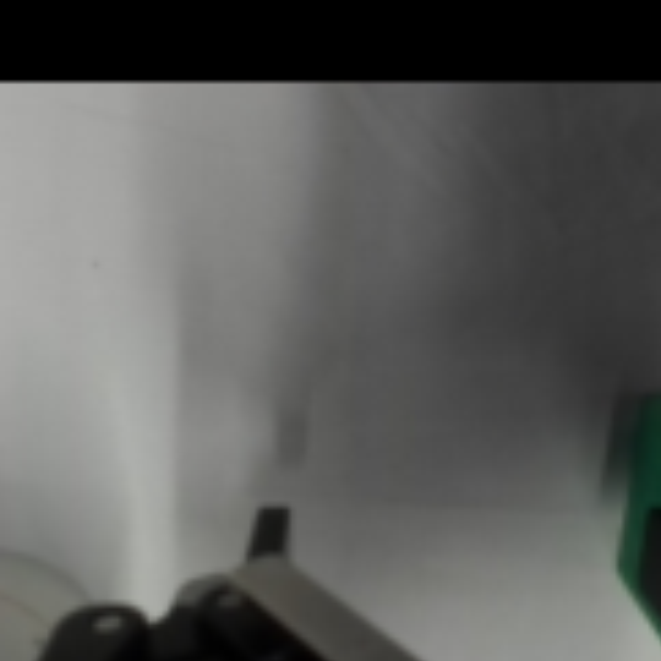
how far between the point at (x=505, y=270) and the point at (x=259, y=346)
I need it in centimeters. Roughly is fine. 6 centimeters
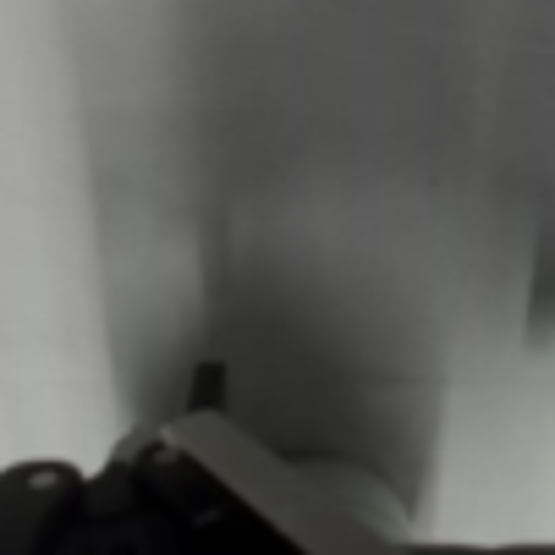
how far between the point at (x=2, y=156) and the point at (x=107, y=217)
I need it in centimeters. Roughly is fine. 3 centimeters
